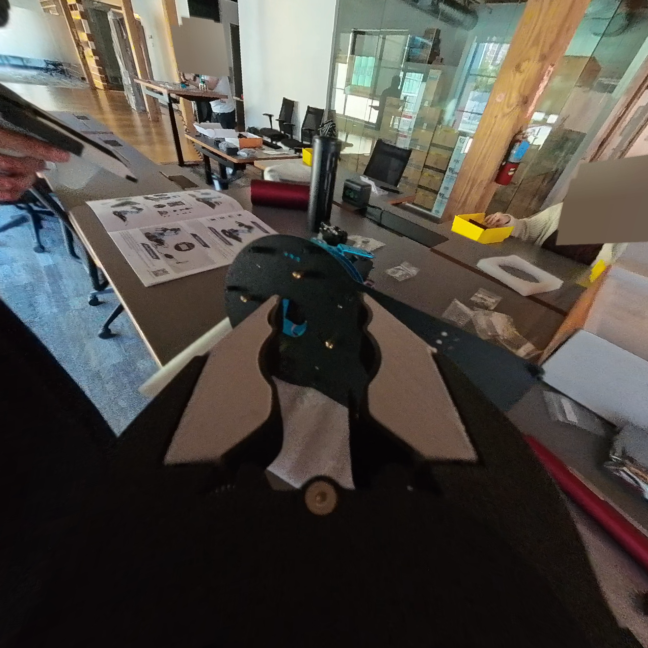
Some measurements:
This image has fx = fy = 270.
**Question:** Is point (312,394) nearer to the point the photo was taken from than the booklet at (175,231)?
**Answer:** yes

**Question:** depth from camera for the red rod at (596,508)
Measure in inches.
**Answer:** 9.2 inches

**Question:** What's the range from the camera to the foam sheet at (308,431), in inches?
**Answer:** 10.5 inches

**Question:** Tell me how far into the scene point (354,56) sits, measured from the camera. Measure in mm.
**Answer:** 4234 millimetres

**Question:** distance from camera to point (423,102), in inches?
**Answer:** 151.2 inches

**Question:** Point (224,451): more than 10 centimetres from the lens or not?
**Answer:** no

